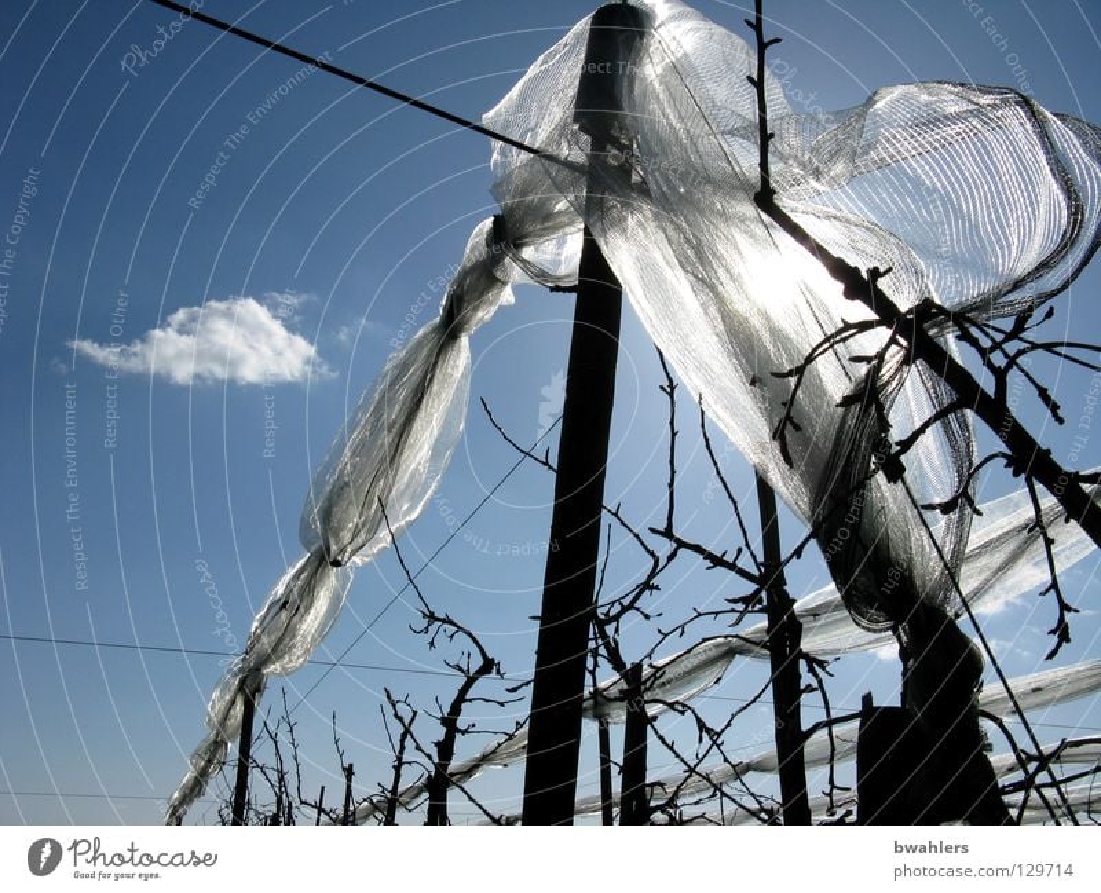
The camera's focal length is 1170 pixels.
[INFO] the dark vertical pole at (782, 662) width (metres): 0.10
